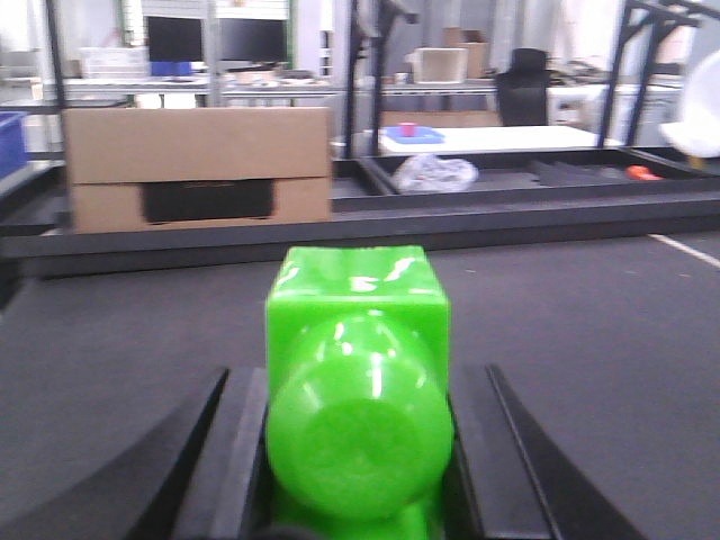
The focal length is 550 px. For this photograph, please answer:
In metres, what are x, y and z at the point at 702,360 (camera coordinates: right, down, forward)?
(0.497, 0.164, 0.783)

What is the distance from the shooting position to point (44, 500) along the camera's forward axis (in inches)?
21.26

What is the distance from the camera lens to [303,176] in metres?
1.024

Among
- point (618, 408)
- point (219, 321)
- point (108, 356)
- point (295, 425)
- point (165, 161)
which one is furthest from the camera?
point (165, 161)

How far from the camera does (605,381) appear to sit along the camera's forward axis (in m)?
0.733

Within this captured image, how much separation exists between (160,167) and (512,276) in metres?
0.662

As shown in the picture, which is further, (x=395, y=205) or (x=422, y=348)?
(x=395, y=205)

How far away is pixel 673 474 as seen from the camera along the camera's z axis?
1.916 ft

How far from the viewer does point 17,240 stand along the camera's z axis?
0.940 metres

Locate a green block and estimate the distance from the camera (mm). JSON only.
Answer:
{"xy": [358, 326], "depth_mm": 97}

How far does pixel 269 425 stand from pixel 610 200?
157.7 cm

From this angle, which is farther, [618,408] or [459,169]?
[459,169]

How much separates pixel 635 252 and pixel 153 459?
4.061ft

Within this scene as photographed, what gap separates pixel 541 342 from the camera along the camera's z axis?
82.3 centimetres

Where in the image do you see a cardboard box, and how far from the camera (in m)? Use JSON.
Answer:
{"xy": [197, 163], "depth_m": 0.975}

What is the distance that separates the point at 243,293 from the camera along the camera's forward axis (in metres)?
0.951

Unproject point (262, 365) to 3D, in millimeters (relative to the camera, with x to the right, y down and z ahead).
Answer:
(-114, 165, 756)

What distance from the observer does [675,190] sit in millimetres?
1559

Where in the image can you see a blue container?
(9, 140)
